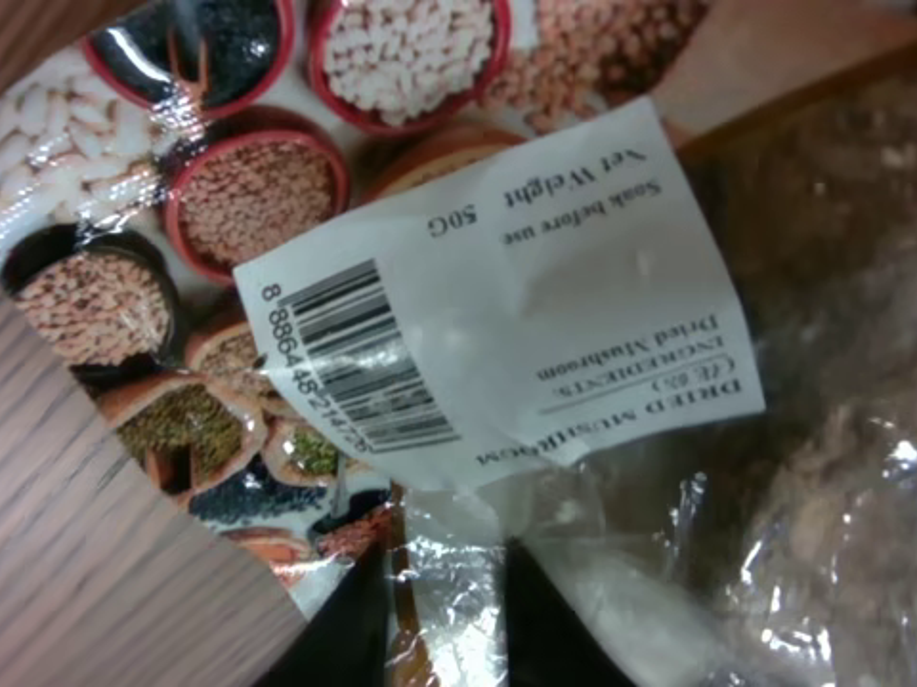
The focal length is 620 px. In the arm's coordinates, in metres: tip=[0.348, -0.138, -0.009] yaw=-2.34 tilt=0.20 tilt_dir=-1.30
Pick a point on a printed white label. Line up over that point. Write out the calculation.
Printed white label: pixel (497, 323)
Spot straight below the gripper: (445, 569)
Error right in the image: about 0.006 m
Error up in the image: about 0.040 m
Image right, in the arm's axes = (cos(yaw), sin(yaw)) = (cos(-2.34), sin(-2.34)) = (-0.696, -0.718)
Image up, in the arm's axes = (-sin(yaw), cos(yaw)) = (0.718, -0.696)
Move = error right * image right + error up * image up = 0.006 * (-0.696, -0.718) + 0.040 * (0.718, -0.696) = (0.025, -0.032) m
New position = tip + move = (0.348, -0.138) + (0.025, -0.032) = (0.373, -0.170) m
Length of the move = sqrt(0.025^2 + (-0.032)^2) = 0.041 m
Lined up already (within 0.02 m)? 0.041 >= 0.02, so no
